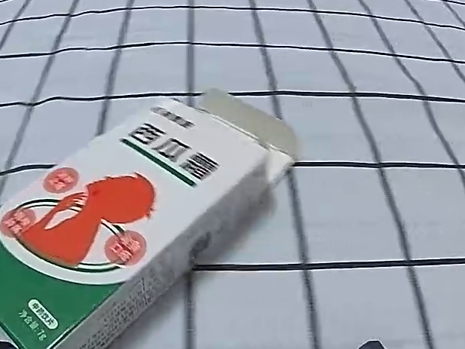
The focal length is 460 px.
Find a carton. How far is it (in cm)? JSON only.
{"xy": [71, 257], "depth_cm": 12.4}
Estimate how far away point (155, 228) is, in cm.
13.0
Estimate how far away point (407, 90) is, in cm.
21.1
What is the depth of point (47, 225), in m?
0.130
